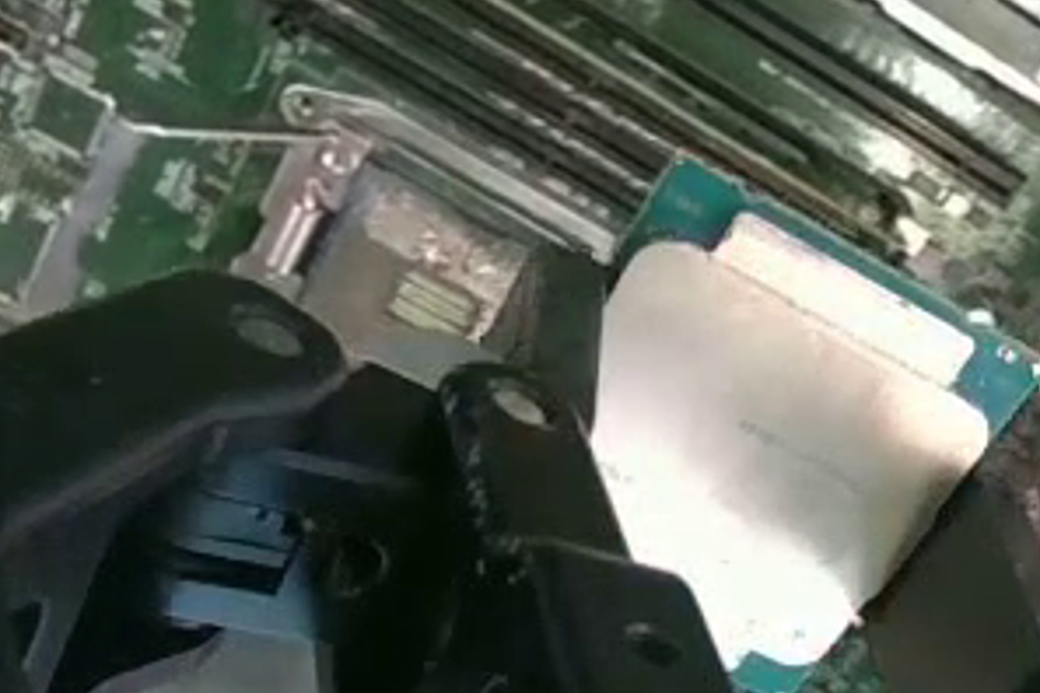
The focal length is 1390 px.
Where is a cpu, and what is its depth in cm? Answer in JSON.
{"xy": [782, 453], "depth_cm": 14.5}
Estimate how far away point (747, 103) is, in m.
0.31
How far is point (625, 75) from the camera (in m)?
0.31
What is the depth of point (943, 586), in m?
0.14
